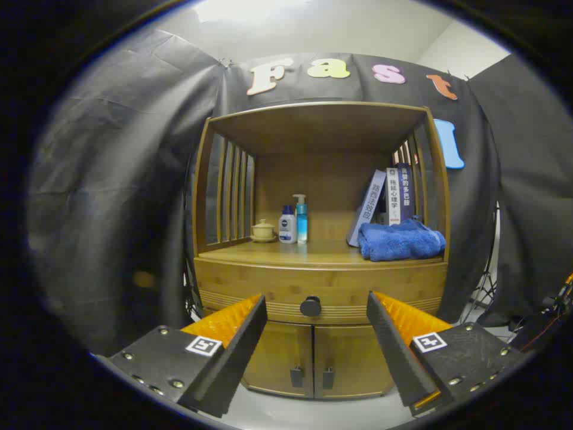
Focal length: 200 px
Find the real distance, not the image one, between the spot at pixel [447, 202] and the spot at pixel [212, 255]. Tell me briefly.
Somewhere around 51.1 centimetres.
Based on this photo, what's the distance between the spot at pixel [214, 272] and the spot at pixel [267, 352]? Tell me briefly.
Looks like 25.4 centimetres.
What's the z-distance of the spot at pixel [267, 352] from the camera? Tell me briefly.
Approximately 35.3 centimetres.
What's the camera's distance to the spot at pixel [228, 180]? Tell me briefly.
55.1 centimetres.
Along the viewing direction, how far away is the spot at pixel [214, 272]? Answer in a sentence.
I'd say 37.8 centimetres.
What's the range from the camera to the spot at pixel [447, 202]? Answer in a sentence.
Its depth is about 27.8 centimetres.
